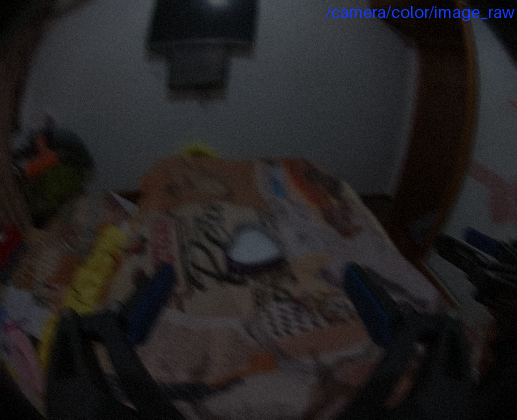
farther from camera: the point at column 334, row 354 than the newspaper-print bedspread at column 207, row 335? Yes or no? no
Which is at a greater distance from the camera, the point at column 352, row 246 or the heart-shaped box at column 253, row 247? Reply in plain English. The point at column 352, row 246 sits farther back.
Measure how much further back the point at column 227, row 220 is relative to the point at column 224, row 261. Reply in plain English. 4.7 inches, approximately.
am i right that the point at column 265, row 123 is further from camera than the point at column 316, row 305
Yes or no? yes
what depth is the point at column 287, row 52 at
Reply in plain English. Its depth is about 43.5 inches.
